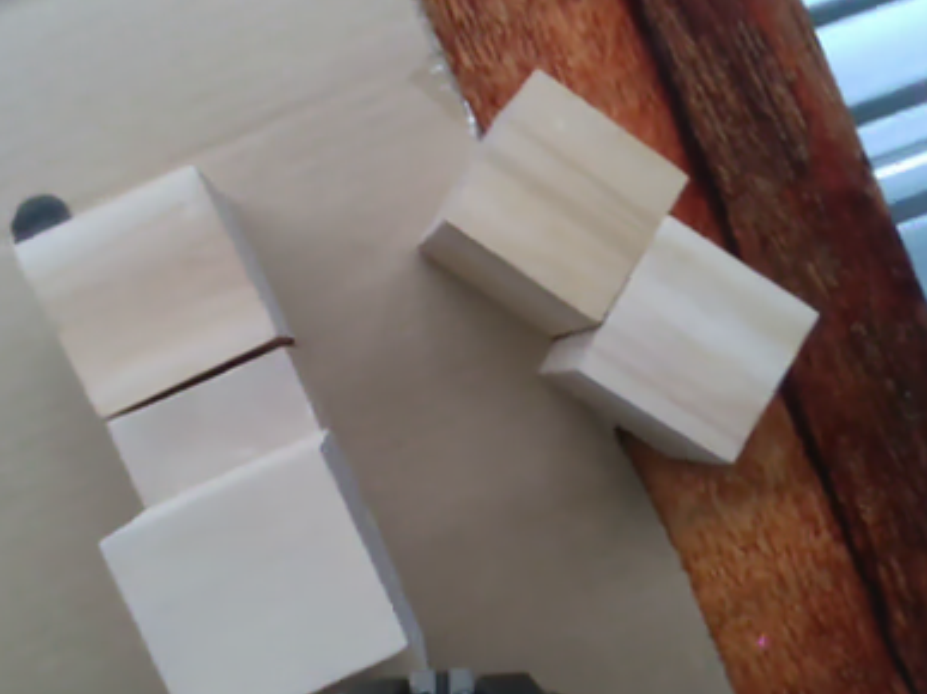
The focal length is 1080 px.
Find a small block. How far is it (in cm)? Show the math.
Pixel: (681, 364)
Opposite edges: (617, 301), (766, 401)
Span in pixels = √((766 - 617)² + (401 - 301)²) = 179 px
Real span ≈ 5.9 cm
Distance from the camera = focal length × real span / span in pixels = 1080 × 5.9 / 179 = 35.6 cm
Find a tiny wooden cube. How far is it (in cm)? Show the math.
Pixel: (144, 274)
Opposite edges: (59, 334), (245, 245)
Span in pixels = √((245 - 59)² + (334 - 245)²) = 206 px
Real span ≈ 6.2 cm
Distance from the camera = focal length × real span / span in pixels = 1080 × 6.2 / 206 = 32.5 cm
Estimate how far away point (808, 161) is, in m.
0.412
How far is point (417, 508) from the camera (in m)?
0.400
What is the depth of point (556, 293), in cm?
34.1
